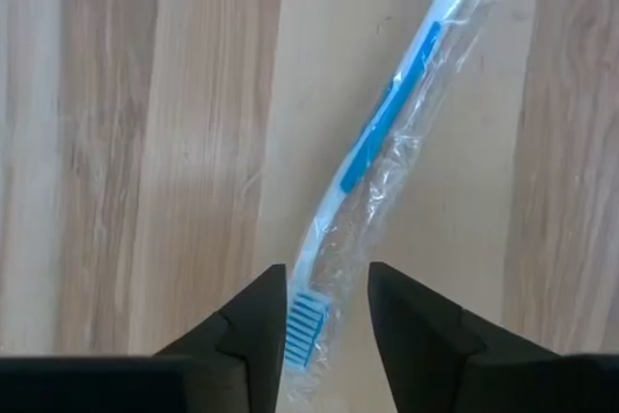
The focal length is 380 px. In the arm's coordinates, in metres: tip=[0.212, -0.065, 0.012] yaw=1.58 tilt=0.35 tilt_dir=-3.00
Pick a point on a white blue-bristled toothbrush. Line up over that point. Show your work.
White blue-bristled toothbrush: at (308, 302)
Where the gripper would land: (328, 265)
Error right in the picture ≈ -0.007 m
Error up in the picture ≈ -0.013 m
Picture right, in the arm's axes = (cos(yaw), sin(yaw)) = (cos(1.58), sin(1.58)) = (-0.009, 1.000)
Picture up, in the arm's axes = (-sin(yaw), cos(yaw)) = (-1.000, -0.009)
Move = error right × picture right + error up × picture up = -0.007 × (-0.009, 1.000) + (-0.013) × (-1.000, -0.009) = (0.013, -0.007) m
Goal = tip + move = (0.212, -0.065) + (0.013, -0.007) = (0.225, -0.072) m
Distance to move = √(0.013² + (-0.007)²) = 0.015 m
Lined up before the move (within 0.02 m)? 0.015 < 0.02, so yes
